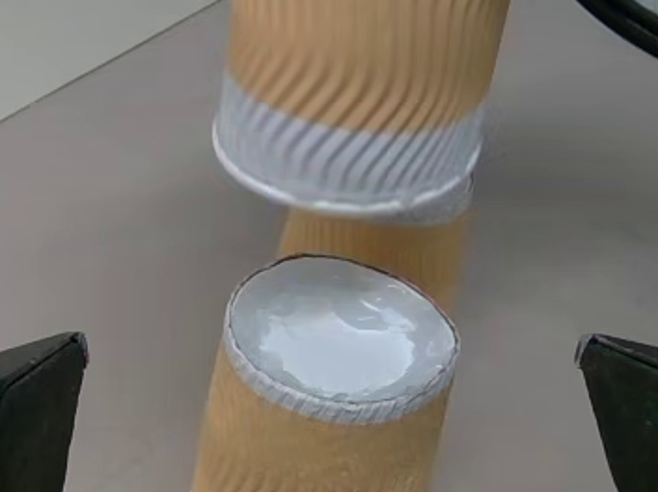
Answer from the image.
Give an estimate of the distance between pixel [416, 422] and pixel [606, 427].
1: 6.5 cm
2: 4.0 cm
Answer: 1
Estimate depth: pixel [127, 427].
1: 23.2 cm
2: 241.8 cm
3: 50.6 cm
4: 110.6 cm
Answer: 1
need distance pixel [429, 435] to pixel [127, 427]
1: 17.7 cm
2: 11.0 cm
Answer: 2
